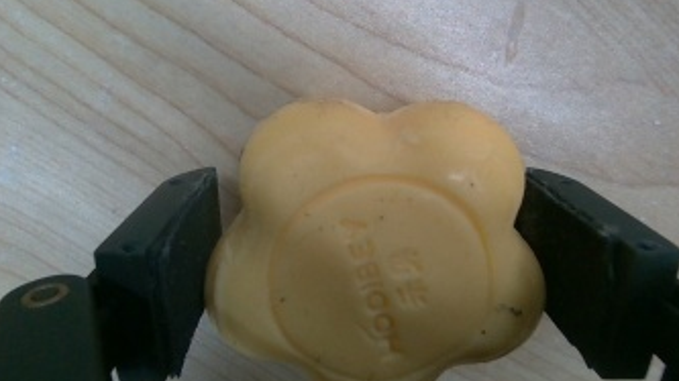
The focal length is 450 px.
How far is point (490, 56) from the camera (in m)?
0.099
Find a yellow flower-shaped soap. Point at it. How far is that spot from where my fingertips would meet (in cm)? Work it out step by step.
Where the fingertips would meet: pixel (376, 208), depth ≈ 11.2 cm
Yellow flower-shaped soap: pixel (376, 280), depth ≈ 6.4 cm
Forward = object depth − fingertip depth = 6.4 − 11.2 = -4.8 cm
Right of the fingertips ≈ -0.4 cm
Down from the fingertips ≈ 0.8 cm
Total distance = √(forward² + right² + down²) = √((-4.8)² + (-0.4)² + 0.8²) = 4.9 cm
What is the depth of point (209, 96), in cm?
10.0
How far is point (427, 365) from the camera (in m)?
0.068
